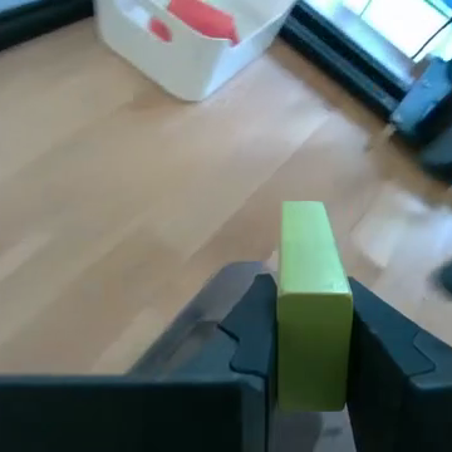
In the real world, how wide is the block in cm?
=> 1.5
Camera distance of the white bin in cm?
=> 35.8
